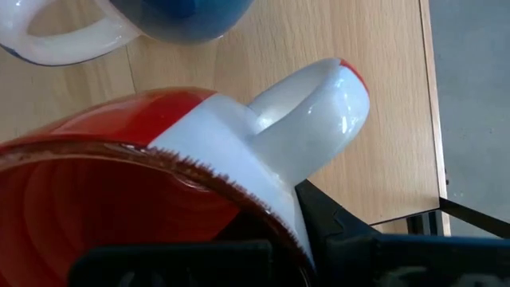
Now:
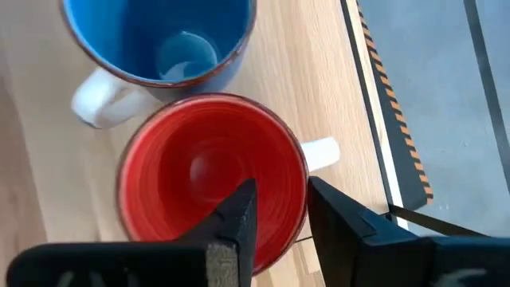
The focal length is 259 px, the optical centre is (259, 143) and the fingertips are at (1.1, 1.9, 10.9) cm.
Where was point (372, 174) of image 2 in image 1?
[424, 159]
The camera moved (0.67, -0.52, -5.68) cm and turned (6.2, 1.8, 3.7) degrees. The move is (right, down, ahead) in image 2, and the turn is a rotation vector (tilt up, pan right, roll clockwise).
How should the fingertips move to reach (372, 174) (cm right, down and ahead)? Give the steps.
Same point in image 1: (424, 159)
Lens distortion: small
Corrected for the turn = (424, 159) rotated by (-6.2, -1.8, -3.7) degrees = (416, 176)
Parallax in x = 416 - 372 = 44 px
Pixels from centre = 416 - 259 = 157 px
Depth = (focal length · move right - pixels from centre · move ahead) / parallax = (259 · 0.67 - 157 · (-5.68)) / 44 = (173.53 - (-891.76)) / 44 = 1065.29 / 44 = 24.2 cm
Right of the camera = (x - centre x) · depth / focal length = (372 - 259) · 24.2 / 259 = 10.6 cm
Down from the camera = (y - centre y) · depth / focal length = (174 - 143) · 24.2 / 259 = 2.9 cm
From the fingertips = (right, down, depth) - fingertips = (10.6, 2.9, 24.2) - (1.1, 1.9, 10.9) = (9.5, 1.0, 13.3) cm
Between the fingers? no
